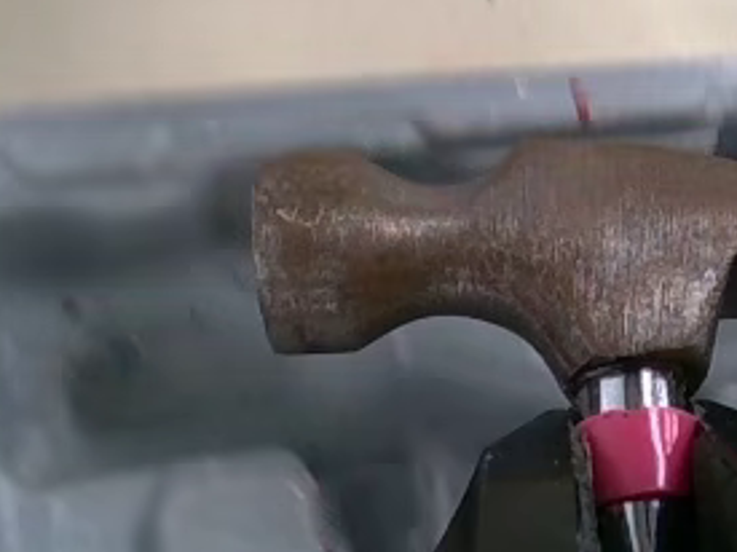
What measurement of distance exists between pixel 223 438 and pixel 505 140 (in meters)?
0.05

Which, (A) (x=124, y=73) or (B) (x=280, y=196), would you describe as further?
(A) (x=124, y=73)

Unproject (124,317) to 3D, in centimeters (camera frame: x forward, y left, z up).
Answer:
(12.3, 2.7, -0.5)

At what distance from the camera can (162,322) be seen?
12.4 cm

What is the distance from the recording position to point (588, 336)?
0.306 ft

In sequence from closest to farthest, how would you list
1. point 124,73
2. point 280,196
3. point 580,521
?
point 580,521 < point 280,196 < point 124,73

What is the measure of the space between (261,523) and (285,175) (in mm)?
35

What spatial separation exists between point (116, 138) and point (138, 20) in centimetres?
3.9

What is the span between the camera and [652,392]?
89 mm

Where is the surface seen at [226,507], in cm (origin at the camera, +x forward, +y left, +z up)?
(11.0, 1.4, -2.4)

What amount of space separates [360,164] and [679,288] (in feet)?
0.11

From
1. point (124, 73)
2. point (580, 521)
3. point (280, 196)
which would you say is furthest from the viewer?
point (124, 73)

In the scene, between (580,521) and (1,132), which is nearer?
(580,521)

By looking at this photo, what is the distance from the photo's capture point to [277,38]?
0.481ft

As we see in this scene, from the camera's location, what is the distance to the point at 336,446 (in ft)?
0.40

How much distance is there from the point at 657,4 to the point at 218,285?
0.263ft

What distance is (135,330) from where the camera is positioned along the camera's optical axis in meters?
0.12

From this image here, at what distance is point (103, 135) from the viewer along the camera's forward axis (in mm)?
112

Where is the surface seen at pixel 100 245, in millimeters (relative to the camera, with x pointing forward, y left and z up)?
(117, 28, 3)

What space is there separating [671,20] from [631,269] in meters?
0.07

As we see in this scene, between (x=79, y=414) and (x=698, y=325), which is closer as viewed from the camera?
(x=698, y=325)

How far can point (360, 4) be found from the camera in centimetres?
15.2

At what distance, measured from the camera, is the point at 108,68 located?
141 millimetres
